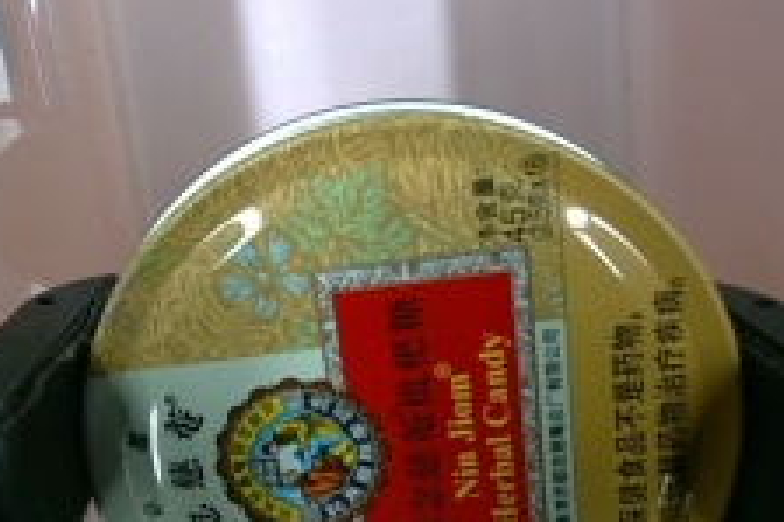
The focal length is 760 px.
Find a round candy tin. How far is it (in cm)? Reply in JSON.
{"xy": [414, 380], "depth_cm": 6.7}
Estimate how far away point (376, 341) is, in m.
0.067
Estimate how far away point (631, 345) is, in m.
0.067
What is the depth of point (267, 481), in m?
0.069
